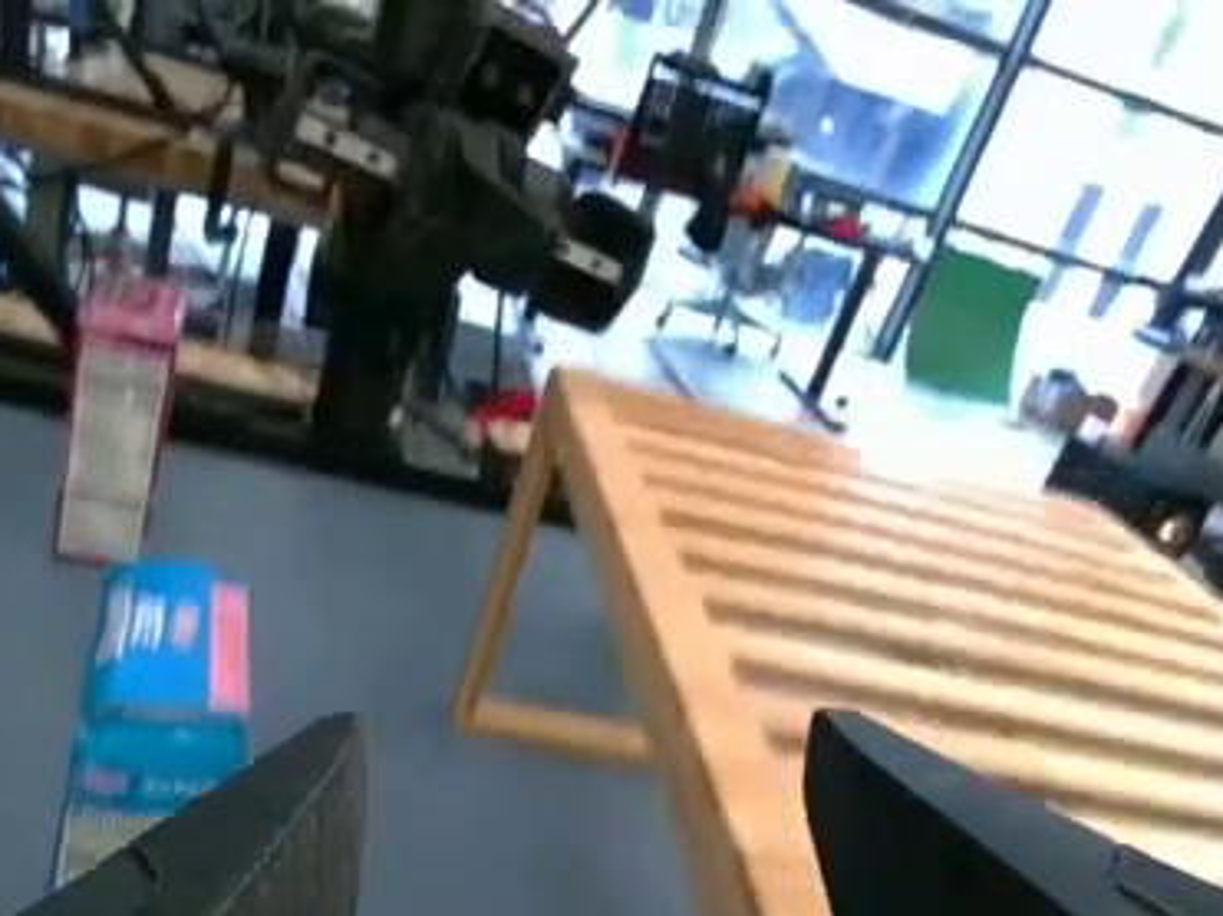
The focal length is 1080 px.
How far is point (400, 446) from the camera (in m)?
0.69
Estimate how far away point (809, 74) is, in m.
3.96
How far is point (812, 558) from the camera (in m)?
0.31
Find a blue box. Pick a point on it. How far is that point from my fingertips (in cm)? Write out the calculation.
Where the fingertips would meet: pixel (615, 766), depth: about 10.9 cm
Blue box: pixel (163, 713), depth: about 23.9 cm
Ahead = object depth - fingertip depth = 23.9 - 10.9 = 13.0 cm
Right of the fingertips: about -8.8 cm
Down from the fingertips: about 1.0 cm
Straight-line distance = sqrt(ahead^2 + right^2 + down^2) = sqrt(13.0^2 + (-8.8)^2 + 1.0^2) = 15.7 cm
